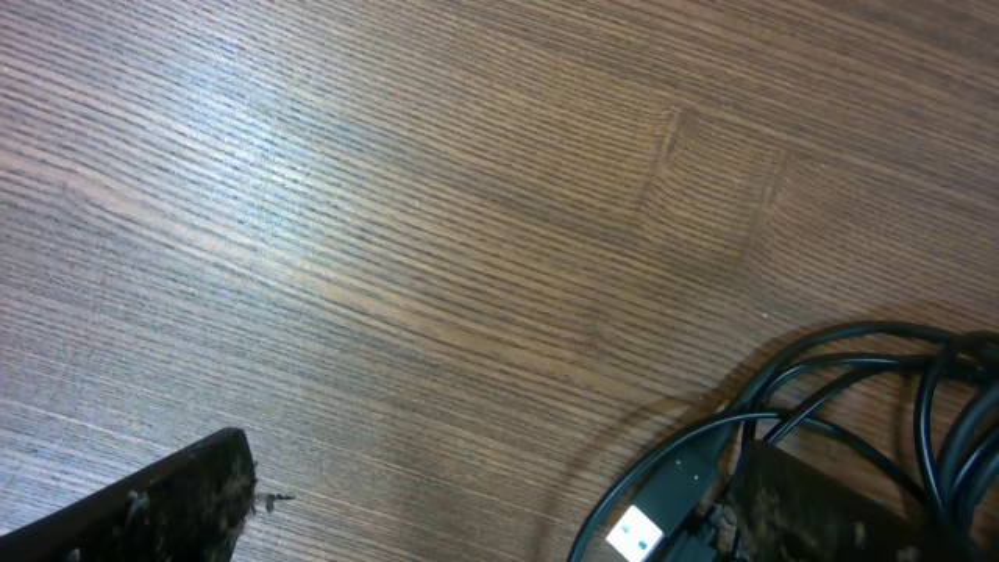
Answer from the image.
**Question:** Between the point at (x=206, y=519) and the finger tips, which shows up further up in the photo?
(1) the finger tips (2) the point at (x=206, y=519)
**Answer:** 1

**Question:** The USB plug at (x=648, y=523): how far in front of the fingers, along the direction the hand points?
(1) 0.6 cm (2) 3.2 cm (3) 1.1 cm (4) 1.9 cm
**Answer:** 2

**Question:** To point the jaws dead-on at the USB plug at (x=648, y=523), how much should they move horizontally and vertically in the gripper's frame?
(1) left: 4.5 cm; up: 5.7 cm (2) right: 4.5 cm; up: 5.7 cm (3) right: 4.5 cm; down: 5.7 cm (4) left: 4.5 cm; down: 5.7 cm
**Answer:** 3

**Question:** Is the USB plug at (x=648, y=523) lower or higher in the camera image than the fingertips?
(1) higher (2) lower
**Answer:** 2

